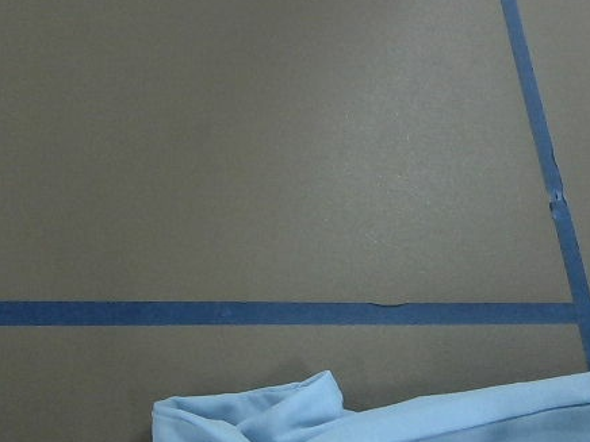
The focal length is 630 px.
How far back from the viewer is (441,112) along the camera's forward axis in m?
0.325

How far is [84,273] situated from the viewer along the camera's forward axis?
256 mm

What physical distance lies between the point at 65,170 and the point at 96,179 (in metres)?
0.014

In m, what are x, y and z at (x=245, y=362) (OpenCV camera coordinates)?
(-0.020, 0.057, 0.251)

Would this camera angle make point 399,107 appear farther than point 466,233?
Yes

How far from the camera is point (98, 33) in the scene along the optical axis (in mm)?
309

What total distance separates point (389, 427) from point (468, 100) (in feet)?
0.593

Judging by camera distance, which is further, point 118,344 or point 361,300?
point 361,300

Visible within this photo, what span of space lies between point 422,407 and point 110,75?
0.205m

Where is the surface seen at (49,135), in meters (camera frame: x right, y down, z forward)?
(-0.108, -0.037, 0.280)

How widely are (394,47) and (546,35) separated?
94mm

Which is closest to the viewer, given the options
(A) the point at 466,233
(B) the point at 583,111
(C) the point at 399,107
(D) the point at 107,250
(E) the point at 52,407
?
(E) the point at 52,407

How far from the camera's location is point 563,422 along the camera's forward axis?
0.253m

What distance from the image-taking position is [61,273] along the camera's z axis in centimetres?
25.5

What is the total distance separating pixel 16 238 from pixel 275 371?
11.8 centimetres

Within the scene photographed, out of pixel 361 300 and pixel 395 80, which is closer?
pixel 361 300

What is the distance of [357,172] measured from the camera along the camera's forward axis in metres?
0.301

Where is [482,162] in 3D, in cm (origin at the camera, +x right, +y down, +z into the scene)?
(9.4, -2.9, 31.6)

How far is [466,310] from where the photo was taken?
0.280 m

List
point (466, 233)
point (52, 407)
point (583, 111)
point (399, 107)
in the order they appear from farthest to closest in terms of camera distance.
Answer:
point (583, 111), point (399, 107), point (466, 233), point (52, 407)

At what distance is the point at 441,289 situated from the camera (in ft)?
0.924

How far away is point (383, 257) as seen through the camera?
28.4 cm

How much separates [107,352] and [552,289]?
20.0 centimetres
